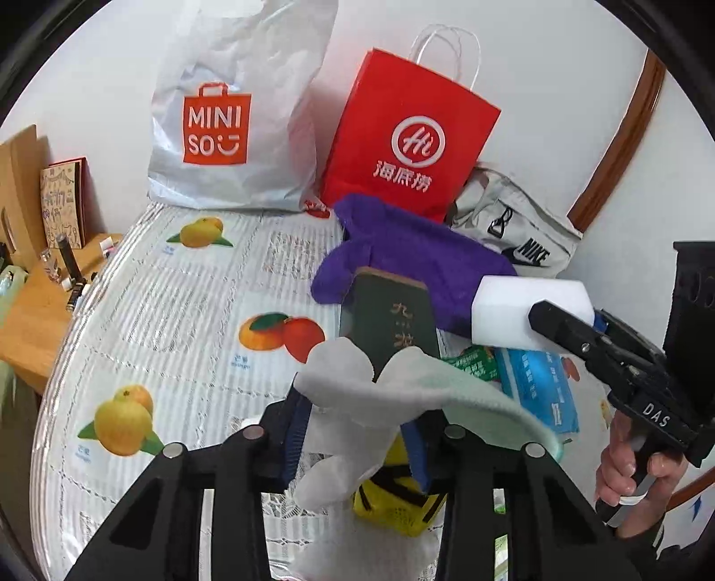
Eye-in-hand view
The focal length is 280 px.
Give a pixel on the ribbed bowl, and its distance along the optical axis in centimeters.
ribbed bowl not visible

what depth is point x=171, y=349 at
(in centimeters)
about 20.4 cm

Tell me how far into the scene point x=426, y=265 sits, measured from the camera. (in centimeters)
about 39.9 cm

